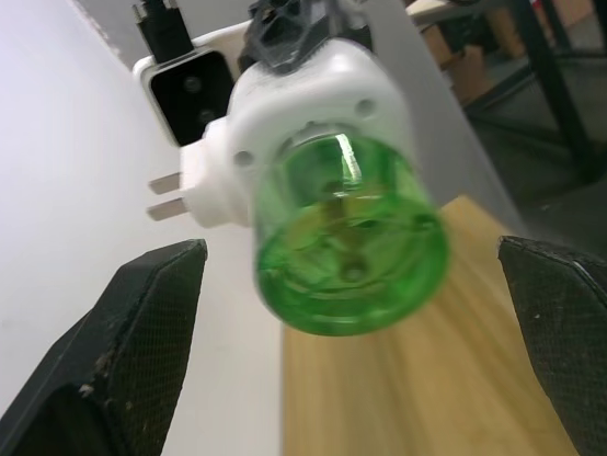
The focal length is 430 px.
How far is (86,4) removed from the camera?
0.603 meters

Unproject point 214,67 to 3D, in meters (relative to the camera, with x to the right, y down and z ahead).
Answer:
(-0.043, -0.077, 0.206)

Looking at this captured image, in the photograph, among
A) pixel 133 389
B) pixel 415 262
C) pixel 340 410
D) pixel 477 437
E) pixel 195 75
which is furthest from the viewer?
pixel 340 410

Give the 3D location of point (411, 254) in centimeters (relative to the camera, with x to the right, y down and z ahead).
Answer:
(2.6, 0.7, 10.7)

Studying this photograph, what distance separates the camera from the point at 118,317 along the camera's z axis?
6.7cm

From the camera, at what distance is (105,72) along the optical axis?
555mm

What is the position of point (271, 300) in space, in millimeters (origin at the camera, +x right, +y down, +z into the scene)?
(-8, 18, 110)

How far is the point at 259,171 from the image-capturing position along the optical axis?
0.411 ft

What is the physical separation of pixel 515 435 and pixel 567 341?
25.4 centimetres

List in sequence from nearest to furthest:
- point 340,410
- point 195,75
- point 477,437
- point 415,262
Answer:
point 415,262, point 195,75, point 477,437, point 340,410

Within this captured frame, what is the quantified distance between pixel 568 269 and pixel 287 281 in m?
0.061

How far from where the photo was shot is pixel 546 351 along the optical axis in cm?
8.3

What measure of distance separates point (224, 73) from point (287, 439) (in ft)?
1.128

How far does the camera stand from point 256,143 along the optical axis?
0.398 ft

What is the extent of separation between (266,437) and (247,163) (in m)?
0.343

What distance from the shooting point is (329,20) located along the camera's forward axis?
0.139m

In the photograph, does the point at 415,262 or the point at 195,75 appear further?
the point at 195,75

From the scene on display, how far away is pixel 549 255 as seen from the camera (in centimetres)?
8.2

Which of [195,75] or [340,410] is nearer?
[195,75]

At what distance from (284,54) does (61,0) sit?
1.976 feet

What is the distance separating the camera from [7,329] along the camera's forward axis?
0.765ft

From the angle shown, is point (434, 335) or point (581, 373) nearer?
point (581, 373)

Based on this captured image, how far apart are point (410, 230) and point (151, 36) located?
0.536 feet
